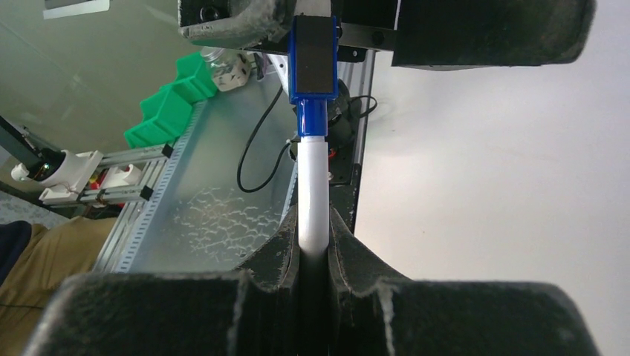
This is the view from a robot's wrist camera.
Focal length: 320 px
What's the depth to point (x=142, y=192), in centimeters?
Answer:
roughly 73.0 cm
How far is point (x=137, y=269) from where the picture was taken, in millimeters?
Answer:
roughly 631 mm
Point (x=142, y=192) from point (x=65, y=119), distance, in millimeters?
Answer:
roughly 1442 mm
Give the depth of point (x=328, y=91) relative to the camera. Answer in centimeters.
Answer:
roughly 8.8 cm
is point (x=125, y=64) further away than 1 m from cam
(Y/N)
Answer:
Y
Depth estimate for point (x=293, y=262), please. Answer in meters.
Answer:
roughly 0.088 m
